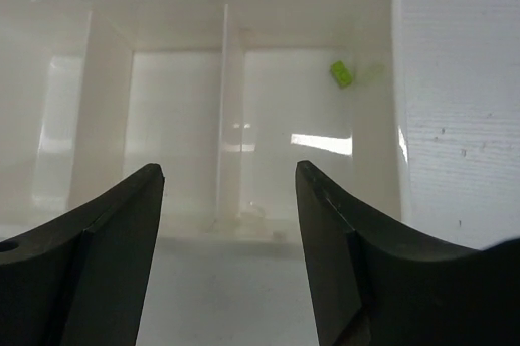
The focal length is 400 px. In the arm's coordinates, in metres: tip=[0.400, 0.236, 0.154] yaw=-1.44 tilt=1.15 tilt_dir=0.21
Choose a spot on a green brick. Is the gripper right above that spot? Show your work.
Green brick: pixel (339, 71)
Where the gripper would land: (269, 195)
Gap right in the image ~ 0.051 m
Gap up in the image ~ 0.079 m
Image right, in the arm's axes = (cos(yaw), sin(yaw)) = (cos(-1.44), sin(-1.44)) = (0.130, -0.991)
Image up, in the arm's axes = (-sin(yaw), cos(yaw)) = (0.991, 0.130)
Move = gap right * image right + gap up * image up = 0.051 * (0.130, -0.991) + 0.079 * (0.991, 0.130) = (0.085, -0.040) m
Goal = tip + move = (0.400, 0.236) + (0.085, -0.040) = (0.485, 0.196) m
Distance to move = sqrt(0.085**2 + (-0.040)**2) = 0.094 m
Lined up (within 0.02 m)? 0.094 >= 0.02, so no
